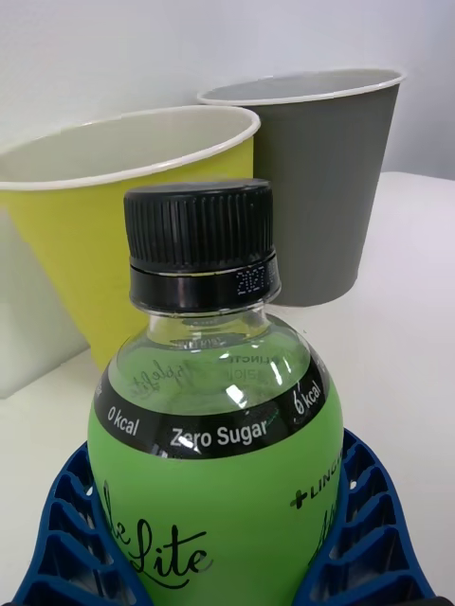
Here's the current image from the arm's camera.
Q: Find the depth of the surface at 427,187.
A: 676mm
Q: Determine the additional camera distance of the surface at 429,76 over the surface at 361,115.
A: 381mm
Q: Can you tell how far the surface at 167,181 is from the camera?
A: 215mm
Q: Kindly provide the distance between the surface at 429,76 and the surface at 427,187.
A: 226mm
Q: Depth to the surface at 410,307, please.
A: 428mm
Q: I'm wondering how far the surface at 22,491 is from the surface at 416,223.
A: 608mm
